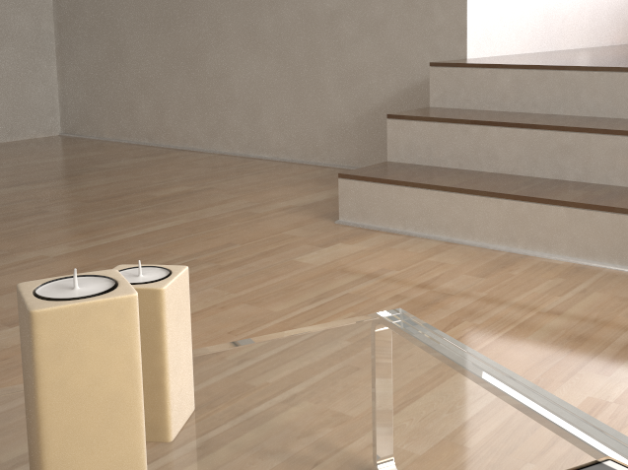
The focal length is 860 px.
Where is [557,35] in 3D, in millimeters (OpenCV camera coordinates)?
(1042, -849, 3566)

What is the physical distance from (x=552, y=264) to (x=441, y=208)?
365mm

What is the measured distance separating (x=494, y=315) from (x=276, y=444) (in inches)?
42.7

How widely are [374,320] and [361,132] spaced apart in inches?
95.1

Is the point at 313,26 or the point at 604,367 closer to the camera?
the point at 604,367

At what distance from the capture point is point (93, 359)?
1.87ft

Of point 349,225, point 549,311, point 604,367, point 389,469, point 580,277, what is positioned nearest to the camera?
point 389,469

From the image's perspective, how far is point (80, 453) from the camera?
579 millimetres

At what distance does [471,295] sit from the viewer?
1894 mm

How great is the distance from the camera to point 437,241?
7.65 feet

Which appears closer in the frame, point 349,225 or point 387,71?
point 349,225

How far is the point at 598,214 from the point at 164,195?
1570mm

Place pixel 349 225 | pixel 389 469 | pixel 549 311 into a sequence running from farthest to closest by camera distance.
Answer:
pixel 349 225, pixel 549 311, pixel 389 469

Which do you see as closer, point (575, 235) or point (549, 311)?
point (549, 311)

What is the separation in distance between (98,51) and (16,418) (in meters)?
3.79

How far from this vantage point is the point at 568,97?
2.54 metres

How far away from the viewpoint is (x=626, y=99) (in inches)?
95.5

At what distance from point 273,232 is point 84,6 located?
2432 mm

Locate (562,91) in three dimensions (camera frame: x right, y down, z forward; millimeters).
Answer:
(755, -435, 2548)

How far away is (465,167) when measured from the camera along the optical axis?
2.54 m

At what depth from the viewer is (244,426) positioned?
31.2 inches

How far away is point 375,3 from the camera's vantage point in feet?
10.6

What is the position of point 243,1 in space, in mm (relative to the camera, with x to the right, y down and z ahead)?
(-307, -1004, 3661)
